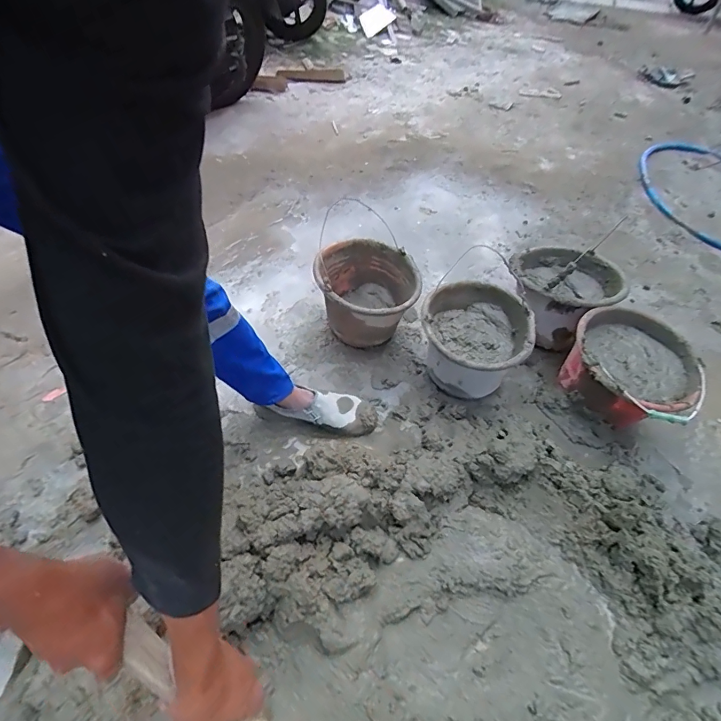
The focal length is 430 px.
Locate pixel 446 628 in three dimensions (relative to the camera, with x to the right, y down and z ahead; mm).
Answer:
(157, 492, 784)

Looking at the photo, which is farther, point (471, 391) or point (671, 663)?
point (471, 391)

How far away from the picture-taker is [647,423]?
1.123 metres

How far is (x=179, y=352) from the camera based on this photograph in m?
0.251

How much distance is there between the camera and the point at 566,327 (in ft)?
3.715

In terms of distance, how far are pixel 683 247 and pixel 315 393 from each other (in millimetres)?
1718

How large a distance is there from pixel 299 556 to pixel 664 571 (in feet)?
2.150

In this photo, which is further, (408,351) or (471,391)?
(408,351)

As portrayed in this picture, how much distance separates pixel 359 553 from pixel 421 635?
177 millimetres

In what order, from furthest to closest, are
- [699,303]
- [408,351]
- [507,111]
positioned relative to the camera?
[507,111] > [699,303] > [408,351]

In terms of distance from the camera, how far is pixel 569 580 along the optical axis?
816 mm

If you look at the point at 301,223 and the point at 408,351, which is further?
the point at 301,223

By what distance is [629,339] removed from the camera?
1.059 meters

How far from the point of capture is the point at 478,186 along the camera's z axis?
74.71 inches

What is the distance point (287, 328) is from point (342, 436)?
15.89 inches

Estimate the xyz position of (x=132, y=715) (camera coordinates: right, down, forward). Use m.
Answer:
(-0.325, 0.507, 0.610)

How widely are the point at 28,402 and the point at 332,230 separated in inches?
42.54

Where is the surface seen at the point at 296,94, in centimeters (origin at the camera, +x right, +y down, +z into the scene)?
(-35.7, -148.7, 239.1)

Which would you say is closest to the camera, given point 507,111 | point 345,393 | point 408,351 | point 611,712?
point 611,712

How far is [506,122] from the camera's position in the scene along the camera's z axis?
7.796 feet

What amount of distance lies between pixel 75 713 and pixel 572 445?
41.51 inches

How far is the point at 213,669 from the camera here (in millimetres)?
382

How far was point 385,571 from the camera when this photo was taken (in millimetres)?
838
